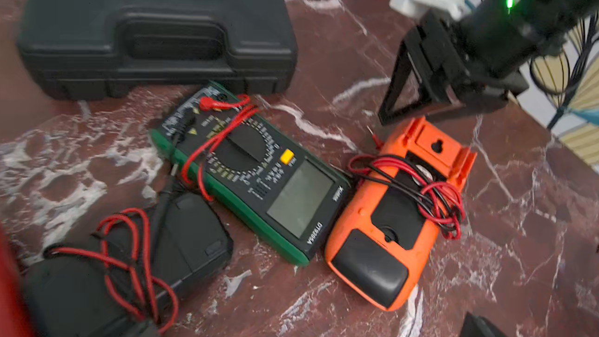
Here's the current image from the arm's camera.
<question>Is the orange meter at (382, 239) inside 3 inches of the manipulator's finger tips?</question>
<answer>Nope.</answer>
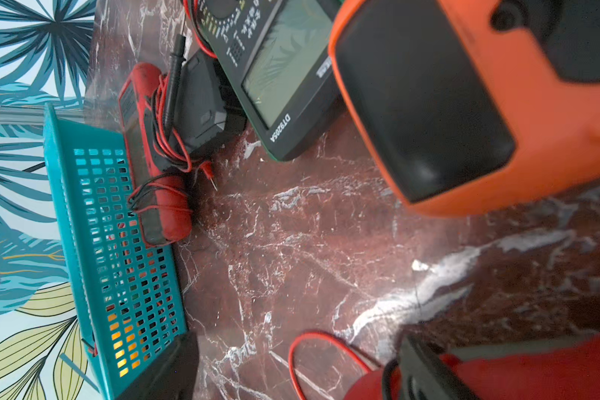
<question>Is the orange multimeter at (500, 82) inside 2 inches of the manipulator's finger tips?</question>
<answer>Nope.</answer>
